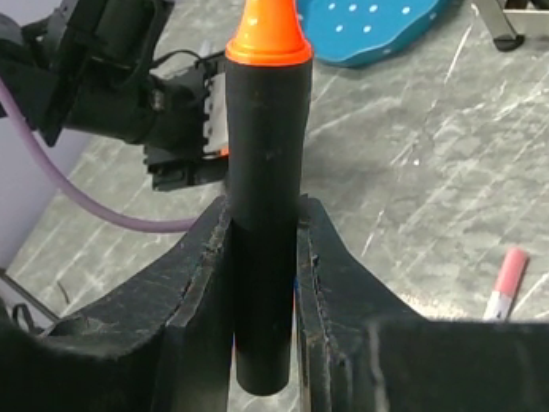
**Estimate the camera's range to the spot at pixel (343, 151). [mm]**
541 mm

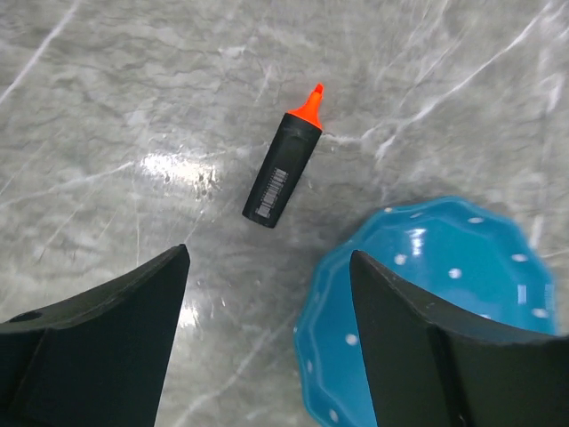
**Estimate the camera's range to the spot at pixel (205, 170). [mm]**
231 mm

